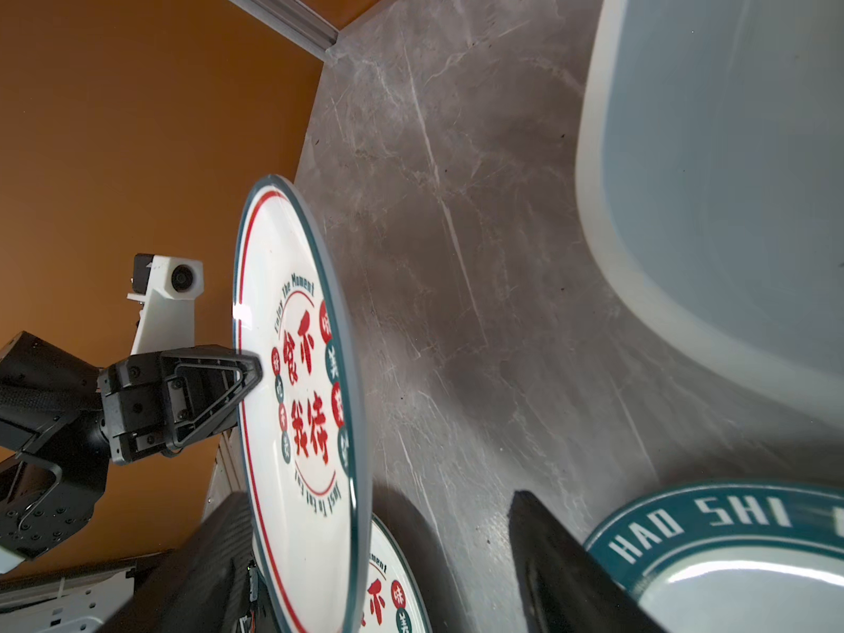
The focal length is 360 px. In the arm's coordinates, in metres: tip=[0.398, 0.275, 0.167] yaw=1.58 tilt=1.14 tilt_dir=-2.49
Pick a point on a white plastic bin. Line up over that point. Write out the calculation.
White plastic bin: pixel (736, 152)
Spot straight below the gripper: (610, 475)
Error right in the picture ≈ 0.082 m
Error up in the picture ≈ 0.125 m
Picture right, in the arm's axes = (cos(yaw), sin(yaw)) = (cos(1.58), sin(1.58)) = (-0.009, 1.000)
Picture up, in the arm's axes = (-sin(yaw), cos(yaw)) = (-1.000, -0.009)
Move = error right × picture right + error up × picture up = 0.082 × (-0.009, 1.000) + 0.125 × (-1.000, -0.009) = (-0.126, 0.081) m
Goal = tip + move = (0.398, 0.275) + (-0.126, 0.081) = (0.272, 0.356) m
Length of the move = √((-0.126)² + 0.081²) = 0.150 m
Lined up already (within 0.02 m)? 0.150 ≥ 0.02, so no
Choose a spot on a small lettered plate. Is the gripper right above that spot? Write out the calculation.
Small lettered plate: pixel (747, 557)
Spot straight below the gripper: (610, 475)
Error right in the picture ≈ 0.046 m
Error up in the picture ≈ -0.024 m
Picture right, in the arm's axes = (cos(yaw), sin(yaw)) = (cos(1.58), sin(1.58)) = (-0.009, 1.000)
Picture up, in the arm's axes = (-sin(yaw), cos(yaw)) = (-1.000, -0.009)
Move = error right × picture right + error up × picture up = 0.046 × (-0.009, 1.000) + (-0.024) × (-1.000, -0.009) = (0.024, 0.046) m
Goal = tip + move = (0.398, 0.275) + (0.024, 0.046) = (0.422, 0.321) m
Length of the move = √(0.024² + 0.046²) = 0.052 m
Lined up (within 0.02 m)? 0.052 ≥ 0.02, so no
